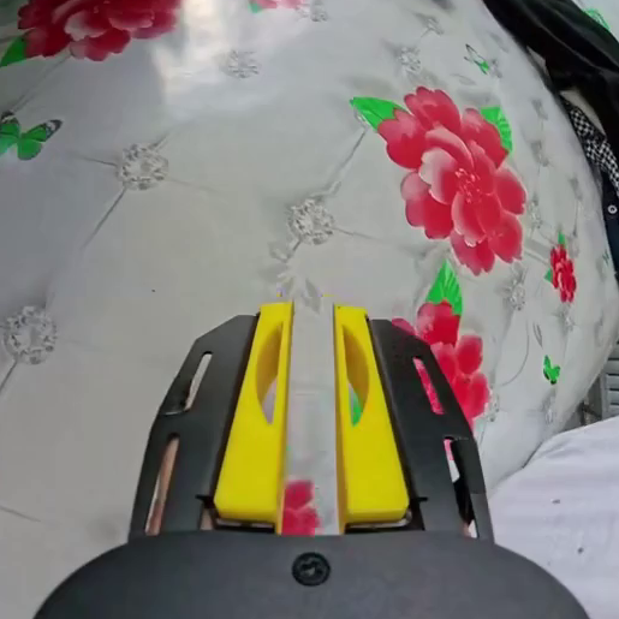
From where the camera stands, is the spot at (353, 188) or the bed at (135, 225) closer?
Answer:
The nearer one is the bed at (135, 225).
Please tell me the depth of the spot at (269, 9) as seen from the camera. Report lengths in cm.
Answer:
The spot at (269, 9) sits about 27.4 cm away.
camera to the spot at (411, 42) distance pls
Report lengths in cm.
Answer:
35.0 cm.
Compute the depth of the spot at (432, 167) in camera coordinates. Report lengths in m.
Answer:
Around 0.322 m.
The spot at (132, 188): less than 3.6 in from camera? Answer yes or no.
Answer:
No
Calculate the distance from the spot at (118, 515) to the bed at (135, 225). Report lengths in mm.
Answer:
Estimated: 202 mm.
